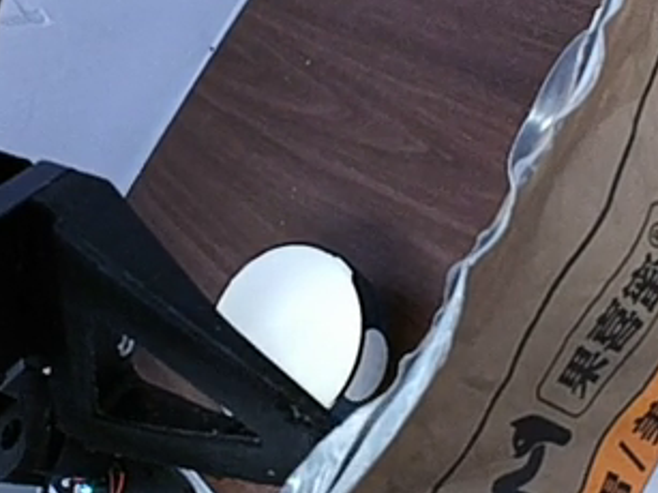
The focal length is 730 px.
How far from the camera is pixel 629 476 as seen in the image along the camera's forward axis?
0.444 feet

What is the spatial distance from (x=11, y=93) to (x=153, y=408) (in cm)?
50.3

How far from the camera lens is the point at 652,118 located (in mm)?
115

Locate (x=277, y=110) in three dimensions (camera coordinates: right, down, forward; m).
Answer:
(-0.040, -0.107, 0.565)

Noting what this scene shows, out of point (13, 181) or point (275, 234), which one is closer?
point (13, 181)

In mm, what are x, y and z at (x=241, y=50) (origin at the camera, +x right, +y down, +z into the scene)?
(-75, -170, 613)

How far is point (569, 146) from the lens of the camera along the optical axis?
0.110 m

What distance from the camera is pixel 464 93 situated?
47.2 cm

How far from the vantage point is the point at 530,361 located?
12.0cm

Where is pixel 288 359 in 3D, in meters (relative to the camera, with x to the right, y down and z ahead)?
(-0.025, 0.070, 0.452)

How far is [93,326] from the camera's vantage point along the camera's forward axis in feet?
0.485

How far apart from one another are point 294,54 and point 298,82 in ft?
0.094

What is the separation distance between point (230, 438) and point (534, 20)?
39.5cm

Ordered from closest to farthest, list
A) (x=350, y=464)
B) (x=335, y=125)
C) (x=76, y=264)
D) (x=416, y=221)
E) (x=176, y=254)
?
(x=350, y=464), (x=76, y=264), (x=416, y=221), (x=335, y=125), (x=176, y=254)

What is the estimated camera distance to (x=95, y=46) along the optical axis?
1.978ft

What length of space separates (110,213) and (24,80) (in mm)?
499

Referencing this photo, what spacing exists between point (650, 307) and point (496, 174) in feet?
1.077

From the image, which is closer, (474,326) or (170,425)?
(474,326)

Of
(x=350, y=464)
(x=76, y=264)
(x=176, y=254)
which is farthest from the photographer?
(x=176, y=254)

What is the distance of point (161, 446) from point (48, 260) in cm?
4.9

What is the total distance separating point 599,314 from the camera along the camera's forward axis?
120mm

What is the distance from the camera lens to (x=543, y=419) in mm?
124

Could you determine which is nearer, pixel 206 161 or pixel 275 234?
pixel 275 234
